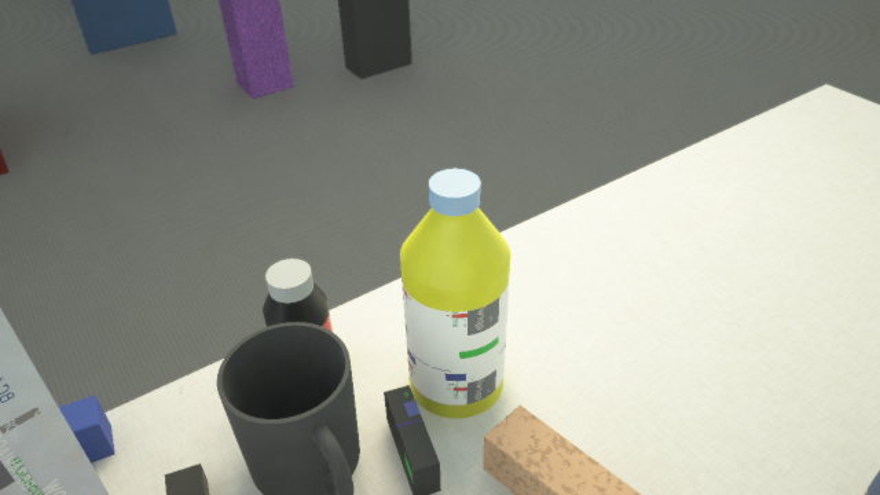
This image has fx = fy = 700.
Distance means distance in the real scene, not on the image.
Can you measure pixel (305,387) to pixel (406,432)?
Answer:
Approximately 8.1 centimeters.
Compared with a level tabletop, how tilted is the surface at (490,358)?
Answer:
Approximately 90°.
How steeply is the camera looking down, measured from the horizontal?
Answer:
Approximately 39°.
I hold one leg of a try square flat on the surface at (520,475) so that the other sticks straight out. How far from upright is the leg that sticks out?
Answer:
Approximately 89°.
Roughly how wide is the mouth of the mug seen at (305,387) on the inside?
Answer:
Approximately 7.2 centimeters.
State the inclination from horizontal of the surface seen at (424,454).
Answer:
Approximately 0°.
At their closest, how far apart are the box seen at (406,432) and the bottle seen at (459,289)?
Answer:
Approximately 0.9 centimeters.
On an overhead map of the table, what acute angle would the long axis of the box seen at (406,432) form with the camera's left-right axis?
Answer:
Approximately 71°.
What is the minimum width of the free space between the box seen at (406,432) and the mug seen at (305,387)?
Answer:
Approximately 2.1 centimeters.
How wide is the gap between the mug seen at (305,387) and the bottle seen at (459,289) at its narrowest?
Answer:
Approximately 4.6 centimeters.
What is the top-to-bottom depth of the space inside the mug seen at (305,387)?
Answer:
Approximately 8.4 centimeters.
